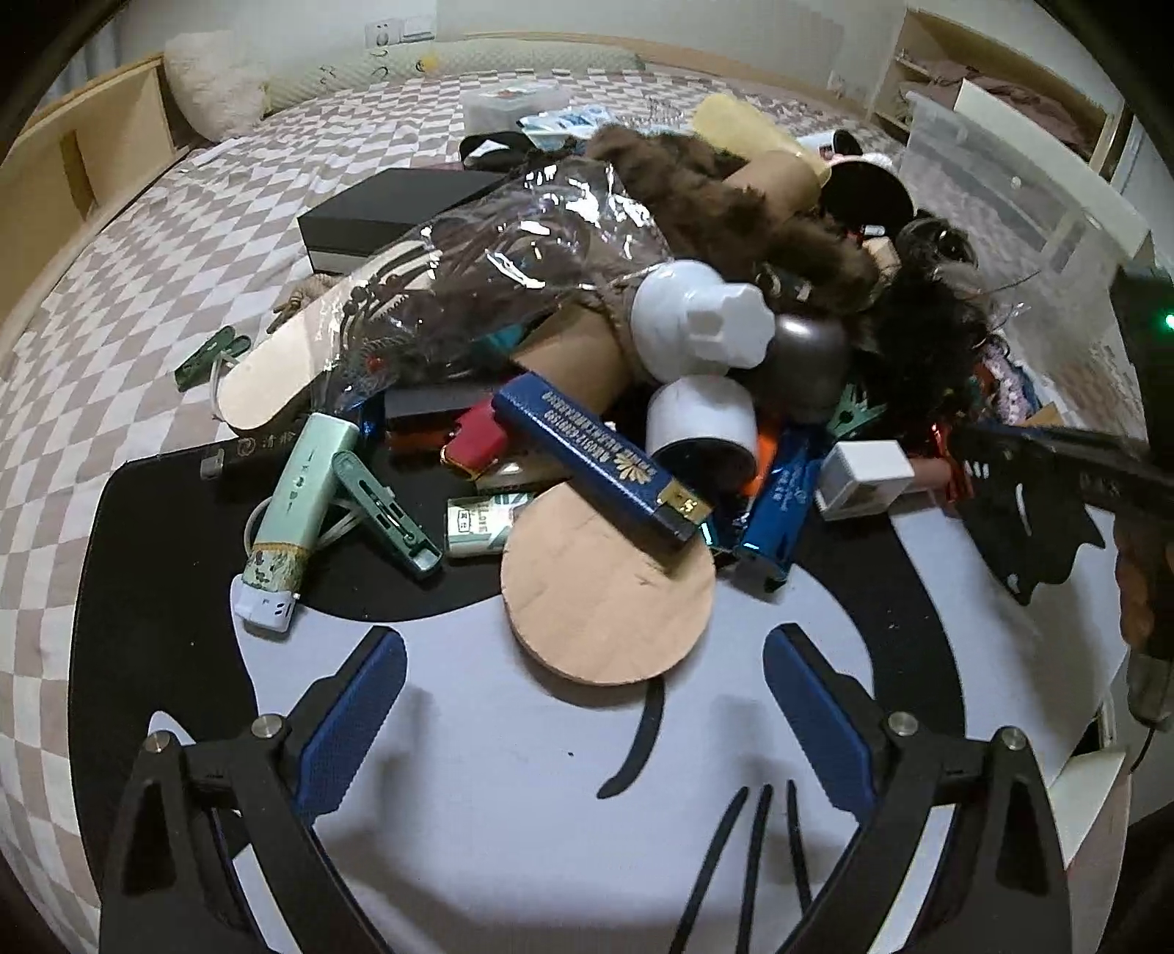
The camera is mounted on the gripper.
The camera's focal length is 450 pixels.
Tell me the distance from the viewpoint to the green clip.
143mm.
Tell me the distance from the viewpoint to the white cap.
137mm.
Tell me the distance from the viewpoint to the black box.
201mm.
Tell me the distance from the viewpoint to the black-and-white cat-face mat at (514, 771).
116mm.
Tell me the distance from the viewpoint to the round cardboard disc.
132mm.
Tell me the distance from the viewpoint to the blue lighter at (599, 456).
140mm.
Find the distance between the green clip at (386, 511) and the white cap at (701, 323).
123mm.
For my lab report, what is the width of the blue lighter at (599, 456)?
23mm.
